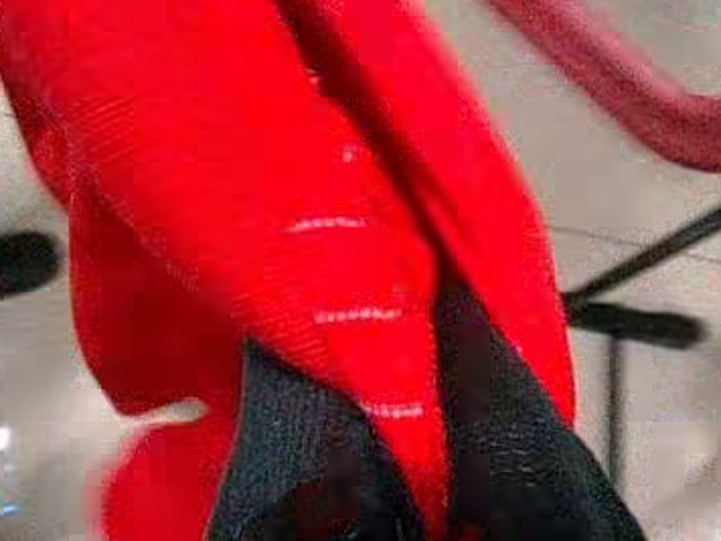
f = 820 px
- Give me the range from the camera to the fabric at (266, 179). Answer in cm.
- 7.2 cm from the camera.
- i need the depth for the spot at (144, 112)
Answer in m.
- 0.073 m or so.
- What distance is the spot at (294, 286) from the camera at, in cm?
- I'd estimate 6.8 cm.
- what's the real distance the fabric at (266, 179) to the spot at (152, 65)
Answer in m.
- ~0.016 m
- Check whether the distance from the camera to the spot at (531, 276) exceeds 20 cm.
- No
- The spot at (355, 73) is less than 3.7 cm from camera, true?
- No
